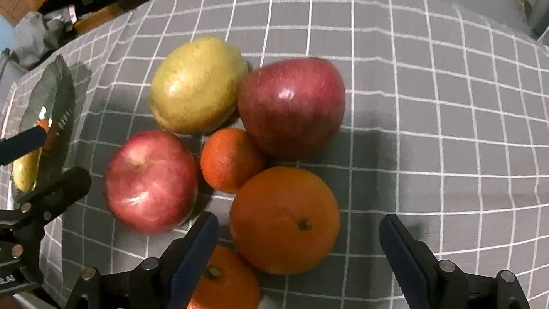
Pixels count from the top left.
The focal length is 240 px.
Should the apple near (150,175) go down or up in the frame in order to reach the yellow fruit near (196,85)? up
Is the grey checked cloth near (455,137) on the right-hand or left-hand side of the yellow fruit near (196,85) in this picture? right
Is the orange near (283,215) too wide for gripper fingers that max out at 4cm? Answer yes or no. Yes
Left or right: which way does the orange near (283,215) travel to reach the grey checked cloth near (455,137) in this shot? right
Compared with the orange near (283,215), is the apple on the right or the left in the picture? left
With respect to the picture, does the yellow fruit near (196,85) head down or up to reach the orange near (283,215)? down
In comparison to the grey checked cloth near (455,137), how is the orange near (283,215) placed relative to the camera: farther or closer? closer
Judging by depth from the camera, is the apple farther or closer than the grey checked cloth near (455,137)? closer
